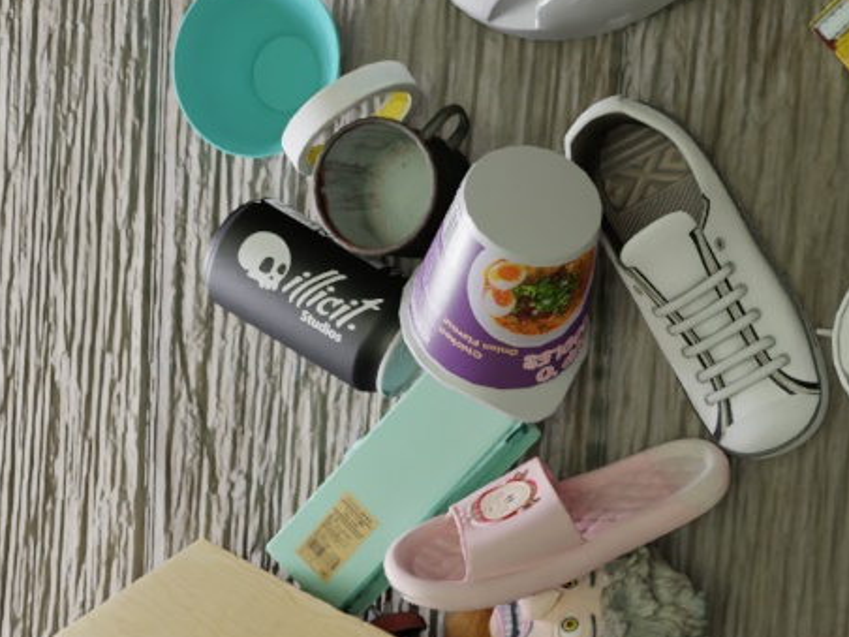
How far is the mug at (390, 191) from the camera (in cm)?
109.7
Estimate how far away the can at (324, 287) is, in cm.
112.4
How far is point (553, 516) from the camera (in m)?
1.027
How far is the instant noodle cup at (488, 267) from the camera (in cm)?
103.0
